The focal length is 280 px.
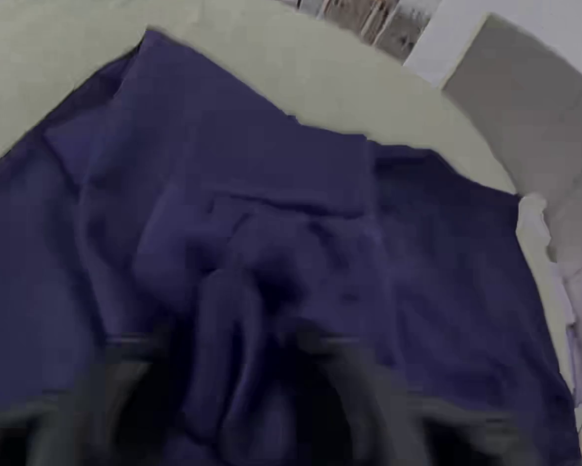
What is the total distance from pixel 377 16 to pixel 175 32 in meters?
4.596

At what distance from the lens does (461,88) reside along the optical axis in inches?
31.42

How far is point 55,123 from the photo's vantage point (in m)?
0.121

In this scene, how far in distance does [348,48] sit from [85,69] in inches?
22.25

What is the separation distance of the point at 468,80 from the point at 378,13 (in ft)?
12.590

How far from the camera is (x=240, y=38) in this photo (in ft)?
1.009

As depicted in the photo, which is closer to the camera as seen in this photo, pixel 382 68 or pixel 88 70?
pixel 88 70

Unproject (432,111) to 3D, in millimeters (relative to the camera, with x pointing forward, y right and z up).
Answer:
(541, 322, 253)

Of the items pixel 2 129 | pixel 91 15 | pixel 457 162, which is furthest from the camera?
pixel 457 162

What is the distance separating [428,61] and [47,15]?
55.00 inches

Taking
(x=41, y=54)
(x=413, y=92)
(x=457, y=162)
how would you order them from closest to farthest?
(x=41, y=54) → (x=457, y=162) → (x=413, y=92)

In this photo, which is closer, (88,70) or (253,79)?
(88,70)

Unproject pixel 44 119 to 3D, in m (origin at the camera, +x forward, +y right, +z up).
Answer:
(0.119, -0.152, 0.070)

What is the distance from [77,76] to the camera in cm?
15.0

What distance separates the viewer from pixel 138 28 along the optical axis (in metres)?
0.226

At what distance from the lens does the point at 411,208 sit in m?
0.229

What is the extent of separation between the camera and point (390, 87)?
477 millimetres

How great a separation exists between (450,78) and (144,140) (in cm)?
110.8

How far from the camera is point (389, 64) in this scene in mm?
662

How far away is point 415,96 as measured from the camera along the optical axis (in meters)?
0.549

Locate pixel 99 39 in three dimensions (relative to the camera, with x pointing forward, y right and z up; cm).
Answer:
(18.7, -18.1, 19.2)

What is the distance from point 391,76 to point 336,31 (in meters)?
0.234

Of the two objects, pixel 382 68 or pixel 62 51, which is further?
pixel 382 68
